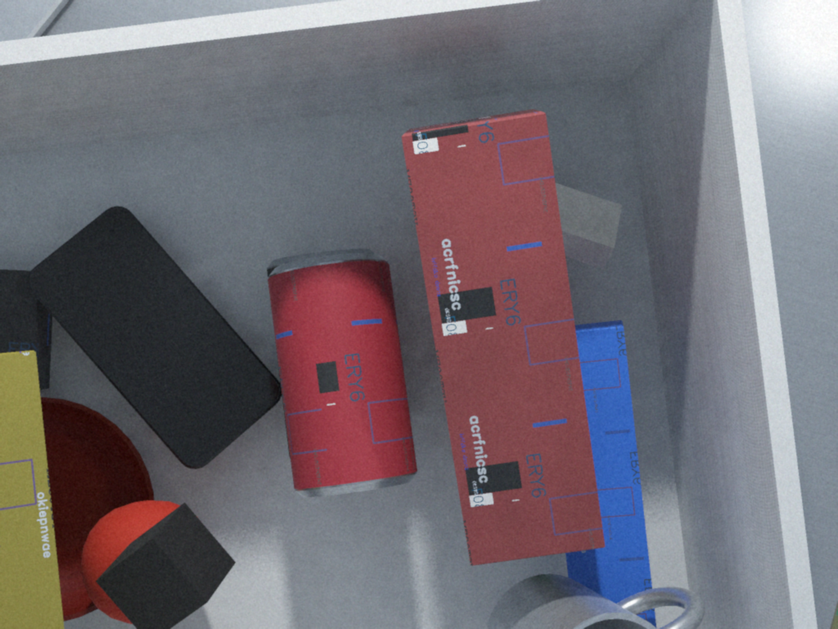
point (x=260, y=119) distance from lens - 0.713 meters
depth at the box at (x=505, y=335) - 0.550 meters
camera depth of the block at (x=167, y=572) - 0.581 meters
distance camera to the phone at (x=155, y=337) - 0.697 meters
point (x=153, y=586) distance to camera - 0.585 meters
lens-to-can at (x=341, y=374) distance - 0.592 meters
